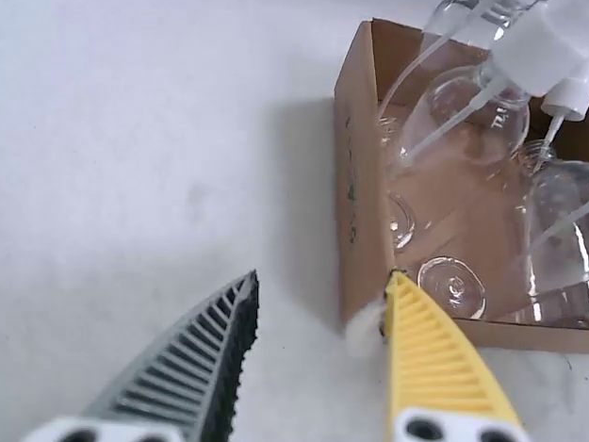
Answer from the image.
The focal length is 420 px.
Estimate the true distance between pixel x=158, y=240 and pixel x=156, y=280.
2.0cm.
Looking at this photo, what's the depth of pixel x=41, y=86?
24.0cm.
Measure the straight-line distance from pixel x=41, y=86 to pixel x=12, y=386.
16.3cm.
